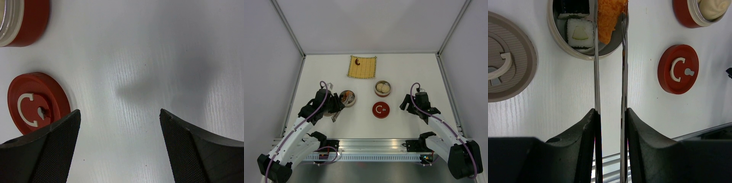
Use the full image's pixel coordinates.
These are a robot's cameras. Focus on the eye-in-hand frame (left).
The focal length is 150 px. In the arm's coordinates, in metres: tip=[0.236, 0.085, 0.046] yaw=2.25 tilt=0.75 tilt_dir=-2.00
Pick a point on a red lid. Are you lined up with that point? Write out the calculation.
Red lid: pixel (36, 101)
Going straight down, the gripper lands at: (131, 102)
Gap right in the picture ≈ -0.146 m
Gap up in the picture ≈ -0.008 m
Picture right, in the arm's axes = (cos(yaw), sin(yaw)) = (cos(2.25), sin(2.25)) = (-0.628, 0.778)
Picture up, in the arm's axes = (-sin(yaw), cos(yaw)) = (-0.778, -0.628)
Move = gap right × picture right + gap up × picture up = -0.146 × (-0.628, 0.778) + (-0.008) × (-0.778, -0.628) = (0.098, -0.109) m
Goal = tip + move = (0.236, 0.085) + (0.098, -0.109) = (0.334, -0.024) m
Distance to move = √(0.098² + (-0.109)²) = 0.147 m
Lined up (within 0.02 m)? 0.147 ≥ 0.02, so no
